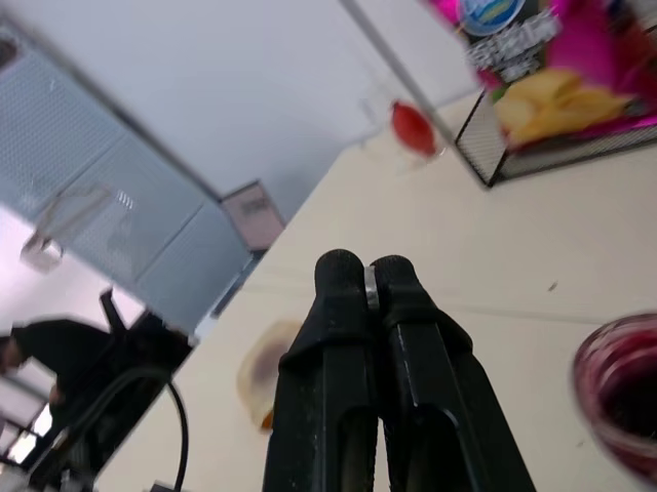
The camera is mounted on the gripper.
Input: Camera distance of the point at (331,302)? Roughly is fine. Spell it out.
Output: Seven centimetres.
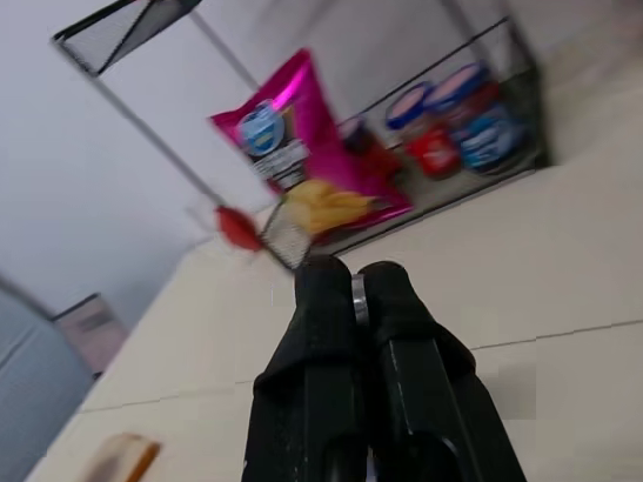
Input: Camera distance of the point at (451,183)? Roughly is fine. Spell it out.
Output: Forty-six centimetres.
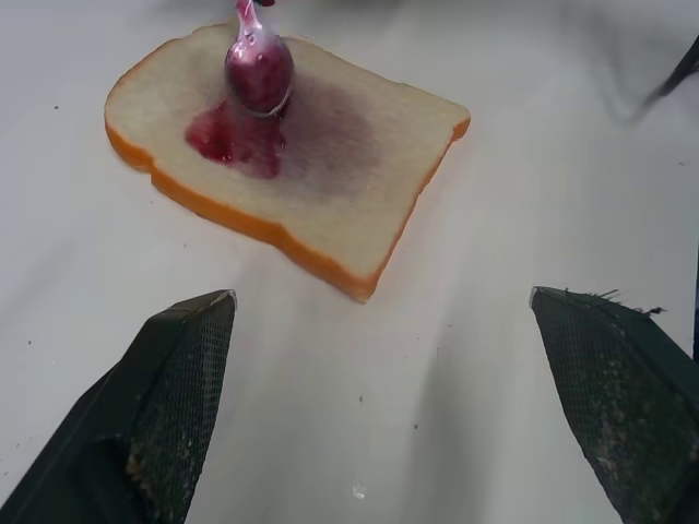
Input: Camera distance of the point at (233,54)? Roughly is fine. Spell it out.
Output: Sixteen centimetres.
